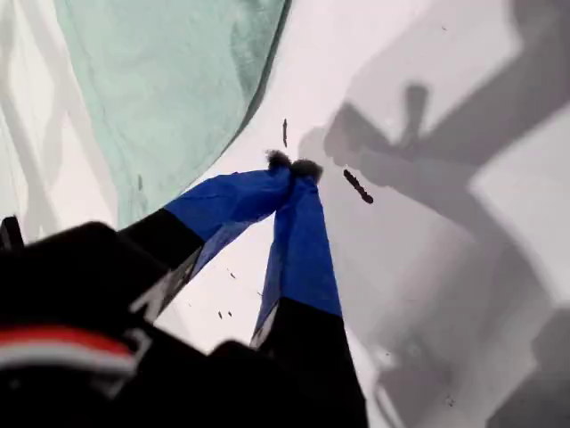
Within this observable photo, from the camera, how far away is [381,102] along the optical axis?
0.560 feet

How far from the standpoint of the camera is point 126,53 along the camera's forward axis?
0.932ft

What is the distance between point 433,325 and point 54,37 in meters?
0.375

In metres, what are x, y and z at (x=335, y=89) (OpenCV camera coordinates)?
(0.022, -0.052, 0.184)

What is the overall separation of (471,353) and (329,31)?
0.458 feet

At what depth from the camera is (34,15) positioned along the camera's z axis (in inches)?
15.57

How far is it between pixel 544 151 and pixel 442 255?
5.2 centimetres

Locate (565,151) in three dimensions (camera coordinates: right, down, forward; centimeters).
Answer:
(8.5, -1.9, 13.3)

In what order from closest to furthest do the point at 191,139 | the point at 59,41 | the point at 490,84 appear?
the point at 490,84
the point at 191,139
the point at 59,41

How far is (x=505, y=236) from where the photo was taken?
15.1 cm

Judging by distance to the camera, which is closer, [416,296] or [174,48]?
[416,296]

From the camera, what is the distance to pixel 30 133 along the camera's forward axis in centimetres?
48.2

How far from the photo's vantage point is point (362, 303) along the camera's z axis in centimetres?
20.3

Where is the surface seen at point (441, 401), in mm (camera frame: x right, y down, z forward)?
(66, 78, 184)

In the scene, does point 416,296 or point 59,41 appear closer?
point 416,296

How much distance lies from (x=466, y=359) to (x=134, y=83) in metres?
0.250

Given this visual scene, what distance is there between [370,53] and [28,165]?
0.476 metres

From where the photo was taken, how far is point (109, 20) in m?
0.286

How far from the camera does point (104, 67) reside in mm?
311

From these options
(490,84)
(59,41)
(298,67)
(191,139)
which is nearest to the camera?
(490,84)

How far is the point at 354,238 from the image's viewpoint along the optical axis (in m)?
0.197

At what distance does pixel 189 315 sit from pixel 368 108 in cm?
21.9
